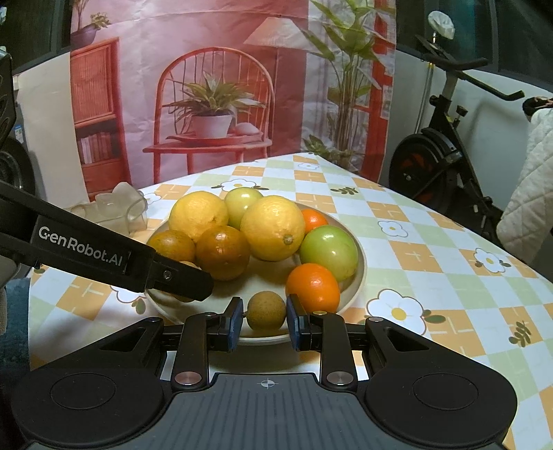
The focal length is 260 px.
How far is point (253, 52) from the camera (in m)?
0.695
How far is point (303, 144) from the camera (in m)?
0.926
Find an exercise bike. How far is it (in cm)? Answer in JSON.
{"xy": [431, 168], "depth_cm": 96.6}
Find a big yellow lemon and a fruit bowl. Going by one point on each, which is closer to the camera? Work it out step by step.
Big yellow lemon: pixel (273, 224), depth ≈ 19.9 cm
Fruit bowl: pixel (262, 275), depth ≈ 22.3 cm
Comparison: 19.9 < 22.3
Closer to the camera: big yellow lemon
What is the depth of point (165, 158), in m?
0.848
